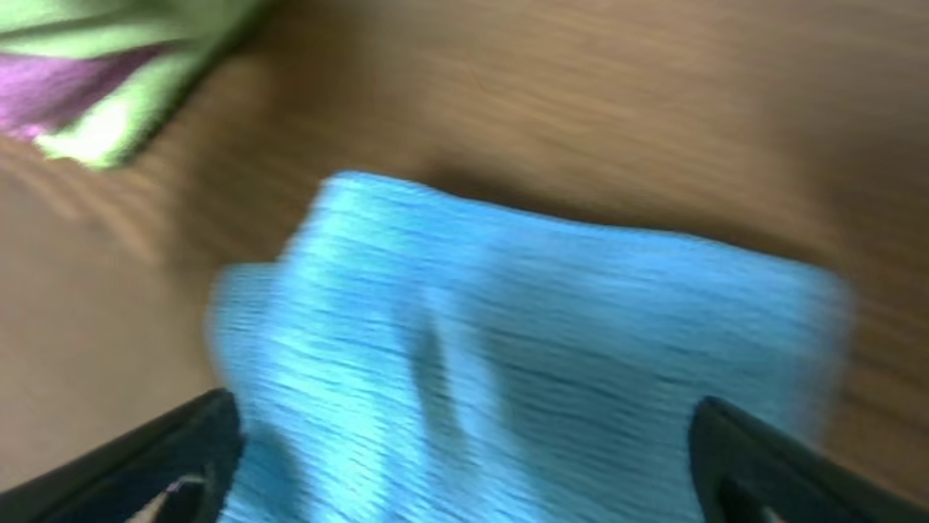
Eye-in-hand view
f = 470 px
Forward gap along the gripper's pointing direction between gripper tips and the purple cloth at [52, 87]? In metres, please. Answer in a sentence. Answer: Along where the gripper points, the separation between its tips and the purple cloth at [52, 87] is 0.150 m.
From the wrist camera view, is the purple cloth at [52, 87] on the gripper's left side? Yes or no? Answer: Yes
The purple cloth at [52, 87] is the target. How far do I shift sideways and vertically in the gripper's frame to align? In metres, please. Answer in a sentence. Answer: The in-plane displacement from the gripper axis to the purple cloth at [52, 87] amounts to 0.184 m left and 0.054 m up.
